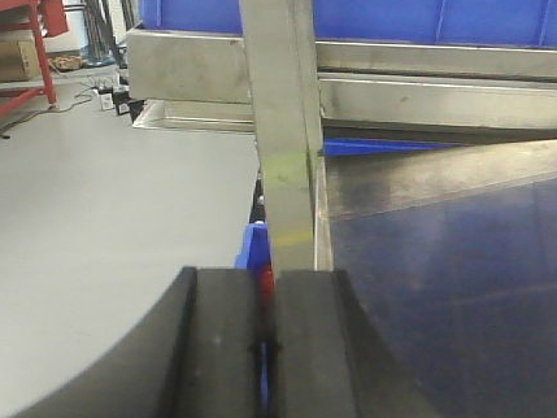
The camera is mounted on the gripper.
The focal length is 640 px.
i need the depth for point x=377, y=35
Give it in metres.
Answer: Approx. 0.651 m
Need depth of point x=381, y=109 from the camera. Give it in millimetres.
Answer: Approx. 605 mm
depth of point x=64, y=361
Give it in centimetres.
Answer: Approx. 157.2 cm
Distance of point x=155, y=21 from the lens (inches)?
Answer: Approx. 26.0 in
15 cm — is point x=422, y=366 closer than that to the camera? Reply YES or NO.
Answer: NO
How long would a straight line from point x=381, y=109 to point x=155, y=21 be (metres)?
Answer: Approx. 0.253 m
